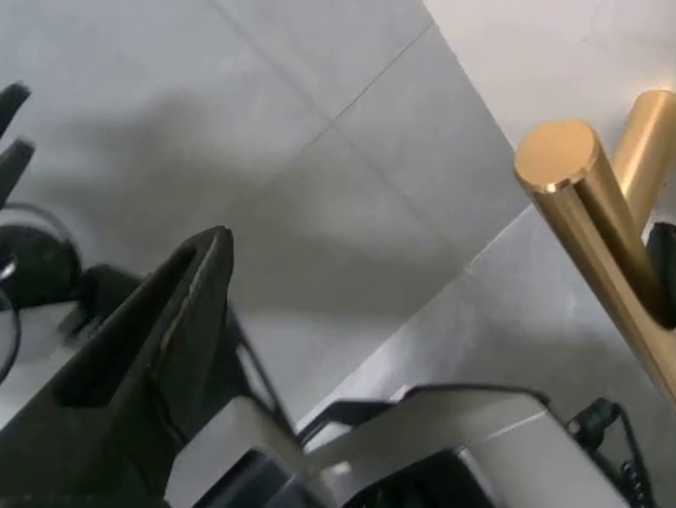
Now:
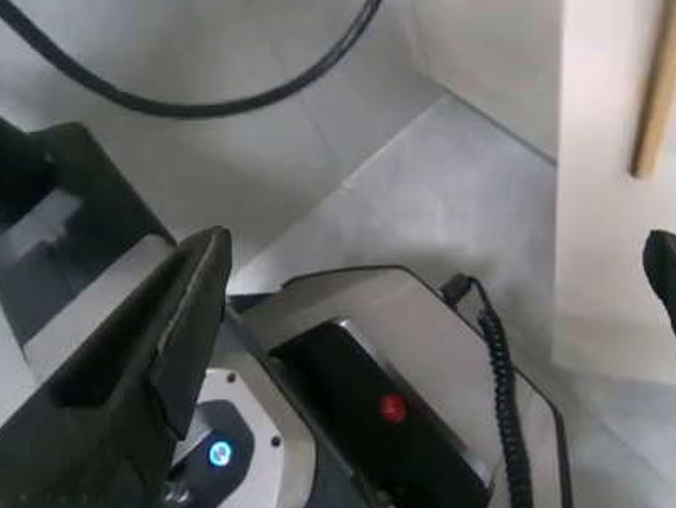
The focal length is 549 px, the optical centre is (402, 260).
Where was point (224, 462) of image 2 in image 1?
out of view
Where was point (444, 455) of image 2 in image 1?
out of view
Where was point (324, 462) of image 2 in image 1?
out of view
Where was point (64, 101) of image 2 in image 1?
[173, 236]
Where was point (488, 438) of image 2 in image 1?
out of view
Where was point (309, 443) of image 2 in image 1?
out of view
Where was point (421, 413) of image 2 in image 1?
out of view
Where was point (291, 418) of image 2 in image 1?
out of view
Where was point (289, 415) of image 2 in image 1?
out of view
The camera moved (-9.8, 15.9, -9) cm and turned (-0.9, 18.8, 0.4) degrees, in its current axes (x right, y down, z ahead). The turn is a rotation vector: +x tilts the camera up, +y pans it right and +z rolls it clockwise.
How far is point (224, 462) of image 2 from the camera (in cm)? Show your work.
Same point in image 1: out of view, so can't triangulate
Depth: about 57.4 cm
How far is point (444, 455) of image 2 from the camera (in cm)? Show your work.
Same point in image 1: out of view, so can't triangulate
Depth: about 72.6 cm
